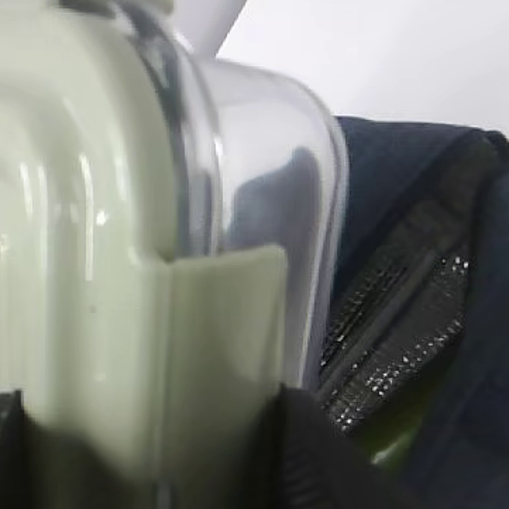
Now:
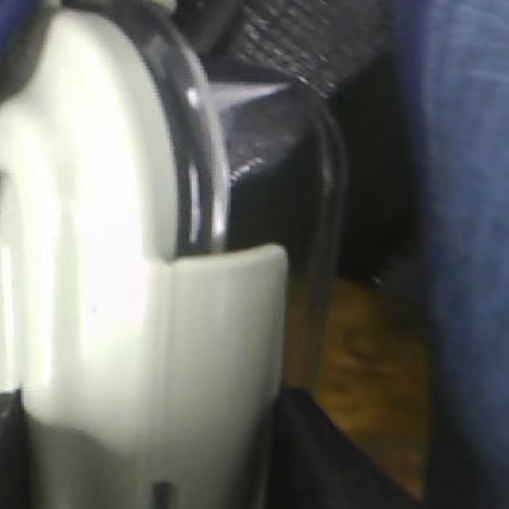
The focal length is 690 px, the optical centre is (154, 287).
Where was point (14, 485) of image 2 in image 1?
on the gripper
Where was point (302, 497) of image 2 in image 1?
on the gripper
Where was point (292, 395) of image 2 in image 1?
on the gripper
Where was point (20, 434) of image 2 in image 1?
on the gripper
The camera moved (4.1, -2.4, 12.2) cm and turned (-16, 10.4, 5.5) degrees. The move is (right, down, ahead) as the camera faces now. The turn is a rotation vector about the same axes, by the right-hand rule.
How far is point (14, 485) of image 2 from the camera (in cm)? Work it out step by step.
Same point in image 1: it moves with the camera, so can't triangulate
Depth ≈ 9.6 cm
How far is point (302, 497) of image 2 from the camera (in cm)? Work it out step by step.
Same point in image 1: it moves with the camera, so can't triangulate
Depth ≈ 9.1 cm
